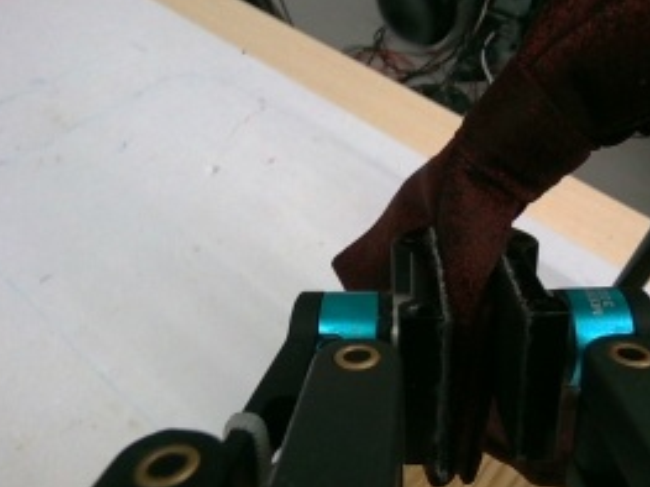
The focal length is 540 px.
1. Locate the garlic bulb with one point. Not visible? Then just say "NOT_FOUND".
NOT_FOUND
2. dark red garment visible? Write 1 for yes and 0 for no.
1
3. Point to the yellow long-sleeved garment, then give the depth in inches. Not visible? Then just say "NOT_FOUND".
NOT_FOUND
